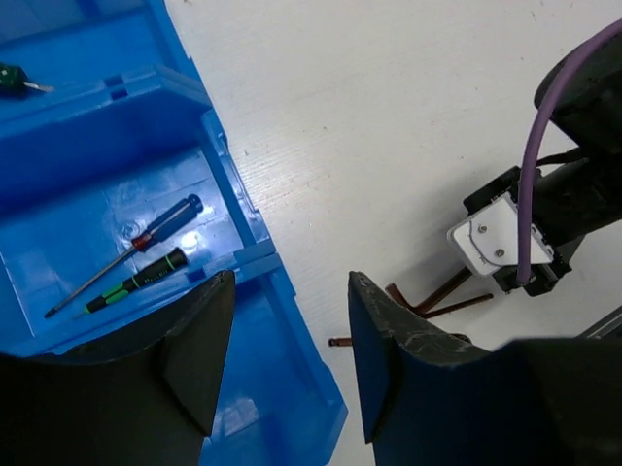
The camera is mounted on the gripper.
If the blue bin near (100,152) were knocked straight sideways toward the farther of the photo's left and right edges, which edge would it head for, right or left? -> Right
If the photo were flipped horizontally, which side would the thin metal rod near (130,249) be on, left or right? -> Right
